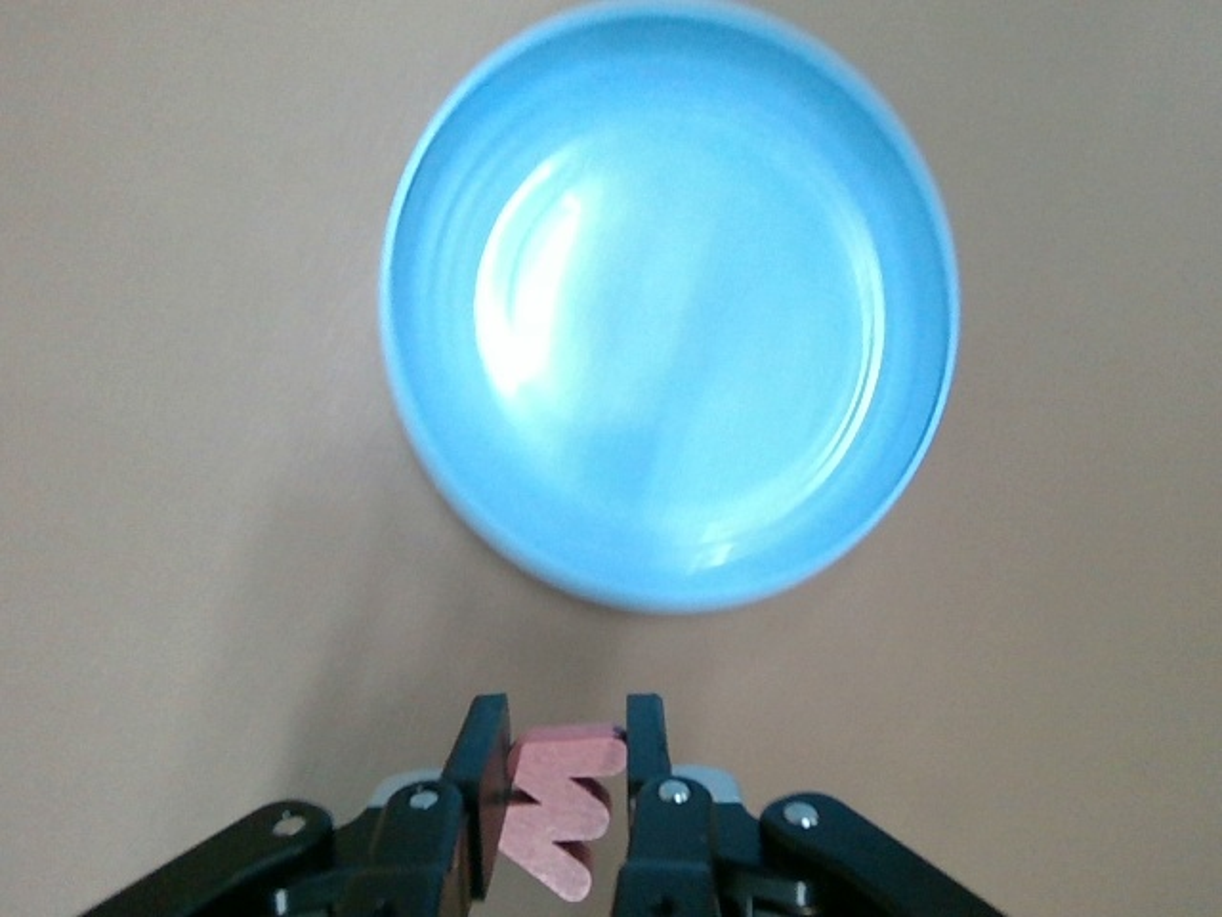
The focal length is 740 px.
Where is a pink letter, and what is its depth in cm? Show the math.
Pixel: (554, 810)
Opposite edges: (534, 876), (579, 724)
Apparent span = sqrt((579 - 534)^2 + (876 - 724)^2) = 159 px
Physical span: about 3.4 cm
Depth = focal length * physical span / apparent span = 740 * 3.4 / 159 = 15.8 cm
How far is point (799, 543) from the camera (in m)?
0.262
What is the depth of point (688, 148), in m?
0.265
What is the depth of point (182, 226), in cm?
23.5
